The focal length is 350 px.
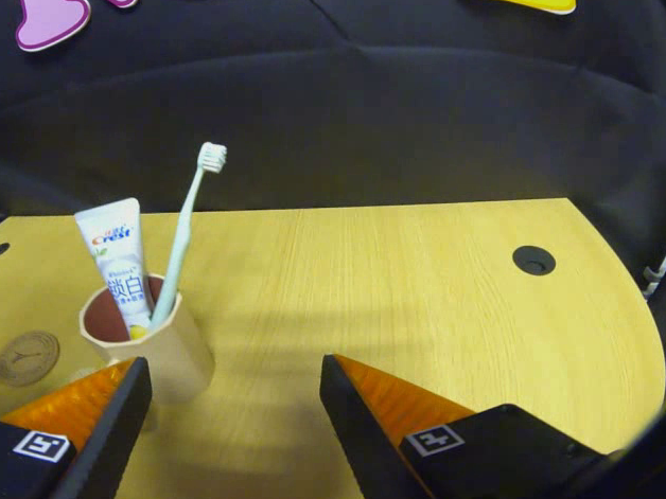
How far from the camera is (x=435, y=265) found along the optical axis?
374 mm

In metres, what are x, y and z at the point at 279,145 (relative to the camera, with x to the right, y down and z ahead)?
(-0.061, -0.142, 0.390)

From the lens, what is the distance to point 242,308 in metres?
0.34

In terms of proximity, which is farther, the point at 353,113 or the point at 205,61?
the point at 353,113

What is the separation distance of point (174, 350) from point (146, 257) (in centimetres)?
25.0

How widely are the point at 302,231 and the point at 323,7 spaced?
0.31 m

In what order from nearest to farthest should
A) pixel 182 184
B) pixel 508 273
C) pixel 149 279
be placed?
pixel 149 279 < pixel 508 273 < pixel 182 184

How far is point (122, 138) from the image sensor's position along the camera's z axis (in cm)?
36.0

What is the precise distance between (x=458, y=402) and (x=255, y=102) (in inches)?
15.21

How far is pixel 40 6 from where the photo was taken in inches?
6.83

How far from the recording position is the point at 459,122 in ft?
1.19

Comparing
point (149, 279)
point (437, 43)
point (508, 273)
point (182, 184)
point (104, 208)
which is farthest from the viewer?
point (182, 184)

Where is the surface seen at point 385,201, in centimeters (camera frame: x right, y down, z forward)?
(7.6, -7.3, 47.4)

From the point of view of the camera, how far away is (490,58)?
0.972 feet

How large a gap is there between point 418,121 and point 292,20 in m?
0.19

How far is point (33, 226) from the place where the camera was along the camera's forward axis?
49.9 centimetres

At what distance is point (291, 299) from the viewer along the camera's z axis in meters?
0.35

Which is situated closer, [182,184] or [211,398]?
[211,398]

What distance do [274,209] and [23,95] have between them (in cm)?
42.1

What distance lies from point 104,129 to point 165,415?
398 millimetres

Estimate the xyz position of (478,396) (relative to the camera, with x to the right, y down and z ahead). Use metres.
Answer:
(0.128, 0.135, 0.237)

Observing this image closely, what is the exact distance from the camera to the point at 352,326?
1.025 feet

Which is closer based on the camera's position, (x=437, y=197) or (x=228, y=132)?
(x=228, y=132)
